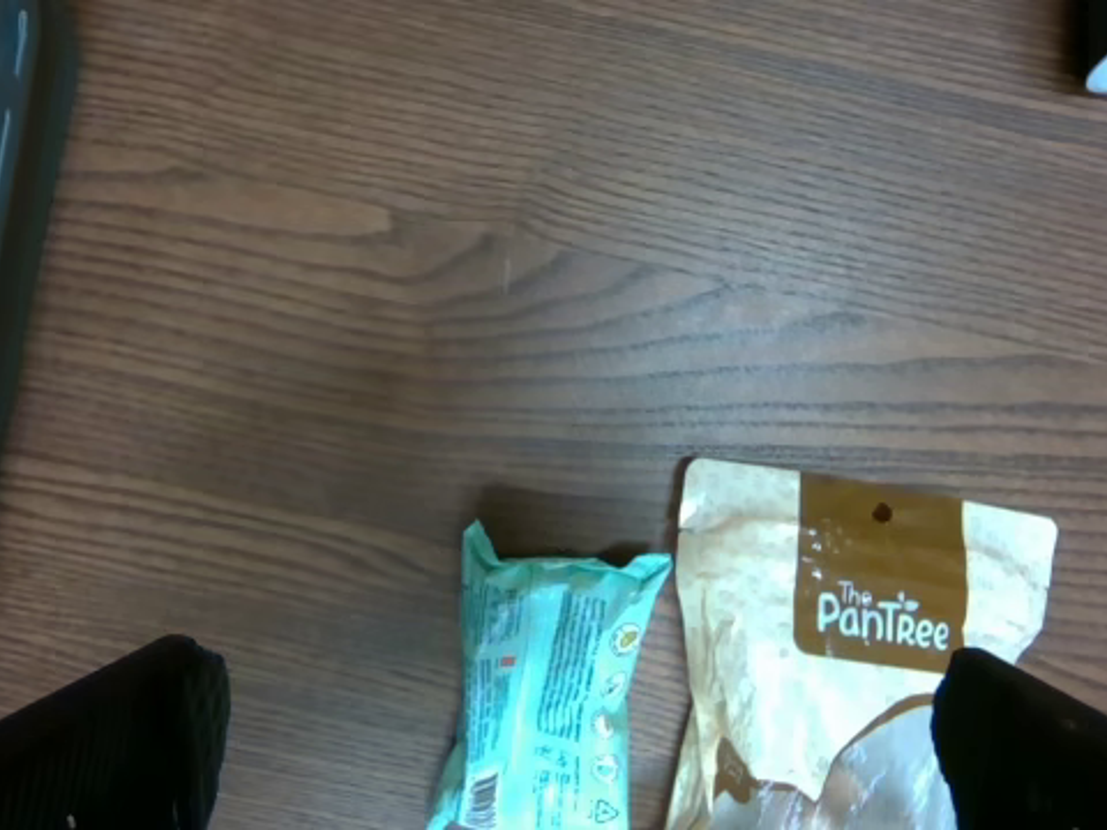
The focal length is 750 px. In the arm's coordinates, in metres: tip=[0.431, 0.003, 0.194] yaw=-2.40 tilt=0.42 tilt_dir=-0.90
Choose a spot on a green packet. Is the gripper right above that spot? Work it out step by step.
Green packet: pixel (554, 612)
Spot straight below the gripper: (554, 483)
Error right in the picture: about 0.000 m
Error up in the picture: about -0.042 m
Picture right, in the arm's axes = (cos(yaw), sin(yaw)) = (cos(-2.40), sin(-2.40)) = (-0.737, -0.675)
Picture up, in the arm's axes = (-sin(yaw), cos(yaw)) = (0.675, -0.737)
Move = error right * picture right + error up * picture up = 0.000 * (-0.737, -0.675) + (-0.042) * (0.675, -0.737) = (-0.028, 0.031) m
Goal = tip + move = (0.431, 0.003) + (-0.028, 0.031) = (0.403, 0.034) m
Length of the move = sqrt((-0.028)^2 + 0.031^2) = 0.042 m
Lined up (within 0.02 m)? 0.042 >= 0.02, so no
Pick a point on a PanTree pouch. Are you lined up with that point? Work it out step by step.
PanTree pouch: pixel (845, 577)
Spot straight below the gripper: (554, 483)
Error right in the picture: about 0.107 m
Error up in the picture: about -0.031 m
Picture right, in the arm's axes = (cos(yaw), sin(yaw)) = (cos(-2.40), sin(-2.40)) = (-0.737, -0.675)
Picture up, in the arm's axes = (-sin(yaw), cos(yaw)) = (0.675, -0.737)
Move = error right * picture right + error up * picture up = 0.107 * (-0.737, -0.675) + (-0.031) * (0.675, -0.737) = (-0.100, -0.049) m
Goal = tip + move = (0.431, 0.003) + (-0.100, -0.049) = (0.331, -0.046) m
Length of the move = sqrt((-0.100)^2 + (-0.049)^2) = 0.111 m
Lined up (within 0.02 m)? 0.111 >= 0.02, so no
